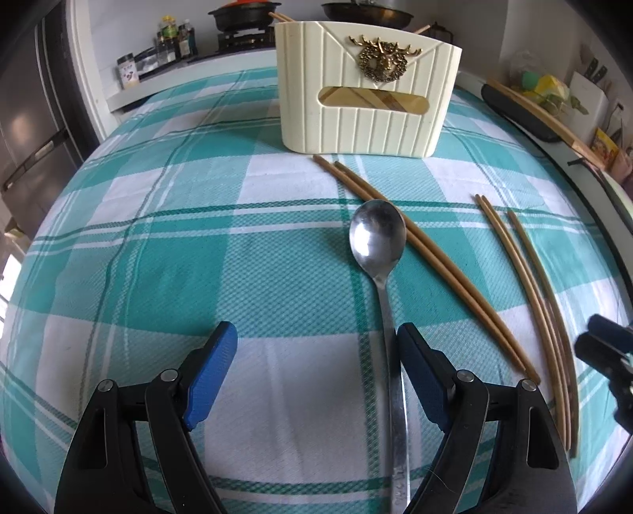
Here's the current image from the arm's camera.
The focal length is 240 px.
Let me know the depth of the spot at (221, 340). 96mm.
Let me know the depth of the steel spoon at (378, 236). 137mm.
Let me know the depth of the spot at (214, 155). 217mm.
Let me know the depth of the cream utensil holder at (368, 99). 167mm.
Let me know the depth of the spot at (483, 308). 122mm.
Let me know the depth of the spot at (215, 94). 359mm.
